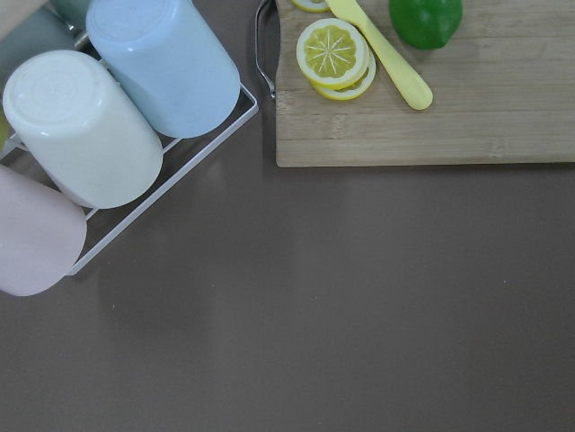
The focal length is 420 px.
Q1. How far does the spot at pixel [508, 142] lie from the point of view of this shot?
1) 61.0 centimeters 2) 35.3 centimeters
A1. 2) 35.3 centimeters

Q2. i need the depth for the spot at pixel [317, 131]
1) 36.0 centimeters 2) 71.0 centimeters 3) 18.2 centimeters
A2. 1) 36.0 centimeters

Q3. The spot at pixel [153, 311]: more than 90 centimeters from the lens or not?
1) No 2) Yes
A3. 1) No

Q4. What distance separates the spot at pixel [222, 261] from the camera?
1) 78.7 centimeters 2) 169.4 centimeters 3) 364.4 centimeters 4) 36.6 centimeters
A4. 4) 36.6 centimeters

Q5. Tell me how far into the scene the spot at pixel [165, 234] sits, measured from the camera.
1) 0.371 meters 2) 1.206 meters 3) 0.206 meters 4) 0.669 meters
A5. 1) 0.371 meters

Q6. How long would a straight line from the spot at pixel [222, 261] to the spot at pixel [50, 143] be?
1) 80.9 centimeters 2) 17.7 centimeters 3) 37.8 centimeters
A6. 2) 17.7 centimeters

